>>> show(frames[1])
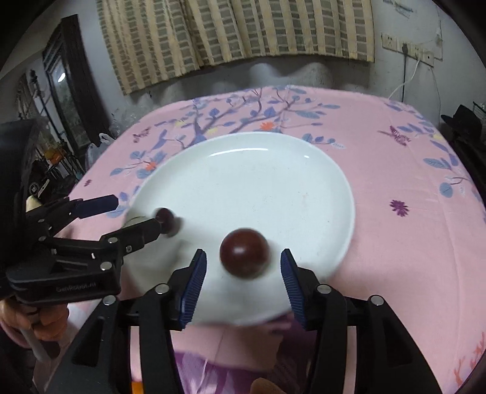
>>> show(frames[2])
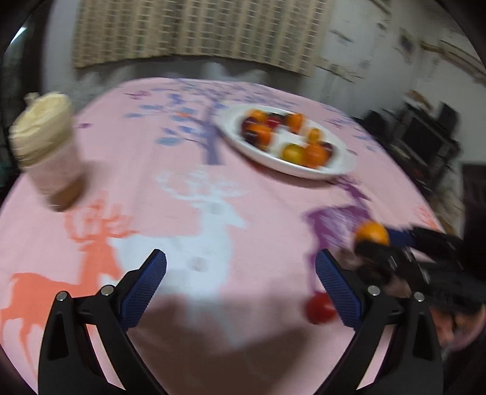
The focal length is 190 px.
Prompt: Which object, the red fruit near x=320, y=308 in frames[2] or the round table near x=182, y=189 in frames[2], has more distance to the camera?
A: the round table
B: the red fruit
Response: A

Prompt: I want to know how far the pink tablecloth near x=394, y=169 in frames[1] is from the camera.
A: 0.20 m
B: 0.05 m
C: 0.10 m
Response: A

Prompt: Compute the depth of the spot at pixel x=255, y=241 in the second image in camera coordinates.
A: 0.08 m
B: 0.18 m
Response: B

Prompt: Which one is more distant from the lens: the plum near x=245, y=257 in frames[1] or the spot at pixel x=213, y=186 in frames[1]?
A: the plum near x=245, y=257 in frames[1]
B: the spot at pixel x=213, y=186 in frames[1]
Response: B

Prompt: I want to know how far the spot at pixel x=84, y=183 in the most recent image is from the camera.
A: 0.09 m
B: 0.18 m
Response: B

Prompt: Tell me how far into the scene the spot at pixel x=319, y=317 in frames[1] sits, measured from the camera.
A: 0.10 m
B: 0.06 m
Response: B

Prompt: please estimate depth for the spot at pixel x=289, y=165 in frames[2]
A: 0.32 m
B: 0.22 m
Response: B

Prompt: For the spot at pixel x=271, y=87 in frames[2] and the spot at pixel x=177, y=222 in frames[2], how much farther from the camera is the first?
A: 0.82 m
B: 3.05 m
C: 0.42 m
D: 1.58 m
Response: A

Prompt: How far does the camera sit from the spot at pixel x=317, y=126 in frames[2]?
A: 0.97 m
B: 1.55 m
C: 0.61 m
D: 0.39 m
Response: D

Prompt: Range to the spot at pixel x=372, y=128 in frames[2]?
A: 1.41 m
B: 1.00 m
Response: B

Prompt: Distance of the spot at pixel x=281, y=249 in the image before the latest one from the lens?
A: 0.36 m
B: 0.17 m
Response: B

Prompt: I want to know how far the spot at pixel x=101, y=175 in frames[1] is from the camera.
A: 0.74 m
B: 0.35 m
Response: B

